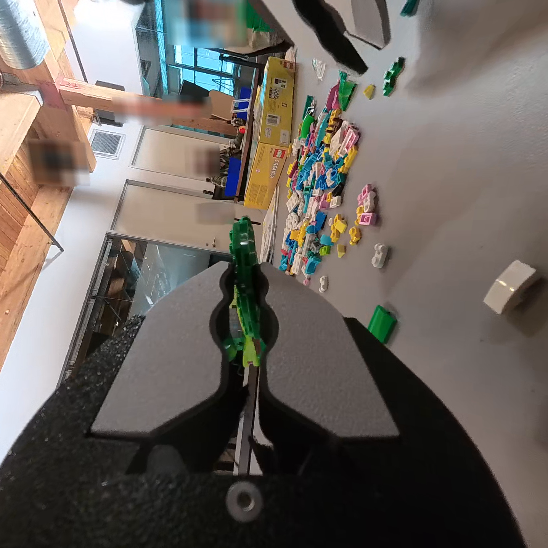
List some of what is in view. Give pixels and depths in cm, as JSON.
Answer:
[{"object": "green curved brick", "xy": [381, 323], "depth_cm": 17.5}, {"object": "green lego assembly", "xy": [243, 278], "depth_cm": 12.8}, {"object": "grey table", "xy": [509, 437], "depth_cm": 10.3}, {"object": "yellow box", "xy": [271, 136], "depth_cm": 59.5}, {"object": "white curved brick", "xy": [511, 286], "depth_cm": 10.7}]

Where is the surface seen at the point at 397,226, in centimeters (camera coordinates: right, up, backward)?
(7.0, 2.6, -18.8)

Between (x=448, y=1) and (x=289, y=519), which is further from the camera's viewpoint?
(x=448, y=1)

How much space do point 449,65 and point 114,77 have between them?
586.8 centimetres

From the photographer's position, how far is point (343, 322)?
0.317 feet

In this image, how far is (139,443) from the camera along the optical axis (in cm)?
5.7

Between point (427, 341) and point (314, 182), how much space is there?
10.28 inches

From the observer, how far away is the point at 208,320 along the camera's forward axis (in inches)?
3.59

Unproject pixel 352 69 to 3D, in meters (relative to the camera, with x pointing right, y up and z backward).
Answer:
(0.051, 0.138, -0.224)

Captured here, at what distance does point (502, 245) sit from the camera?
12.0 centimetres

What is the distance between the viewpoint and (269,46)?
82.0 centimetres

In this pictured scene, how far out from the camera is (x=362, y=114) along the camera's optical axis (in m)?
0.274

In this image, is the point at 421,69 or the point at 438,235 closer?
the point at 438,235

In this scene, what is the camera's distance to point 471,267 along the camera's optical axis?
5.14 inches

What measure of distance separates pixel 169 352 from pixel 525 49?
0.165 metres

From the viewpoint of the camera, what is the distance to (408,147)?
0.193 metres

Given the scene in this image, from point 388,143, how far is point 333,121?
0.444ft

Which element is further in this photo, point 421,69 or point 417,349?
point 421,69
